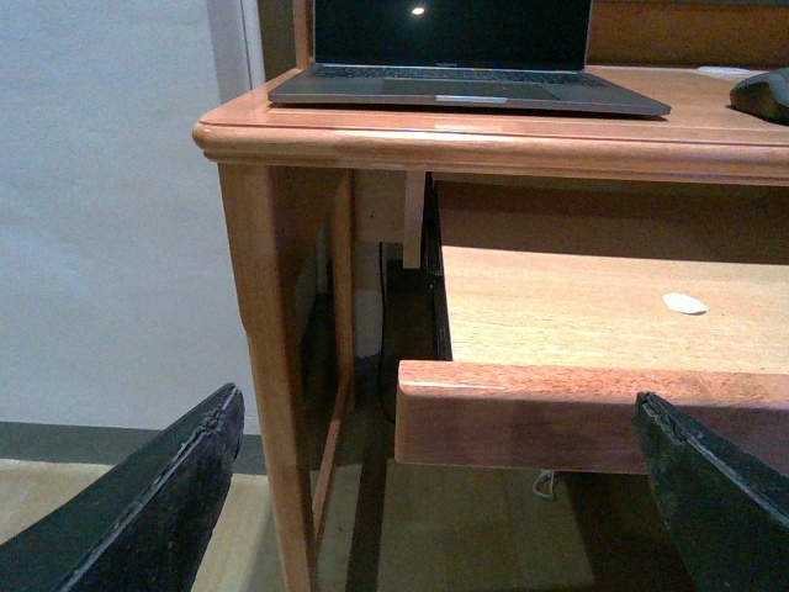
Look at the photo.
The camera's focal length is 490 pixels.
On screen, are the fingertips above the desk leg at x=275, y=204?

No.

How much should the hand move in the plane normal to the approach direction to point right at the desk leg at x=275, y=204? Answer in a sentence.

You'd move 95 millimeters to the left and 47 millimeters down.

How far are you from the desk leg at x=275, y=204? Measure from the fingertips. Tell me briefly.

Looks like 289 millimeters.

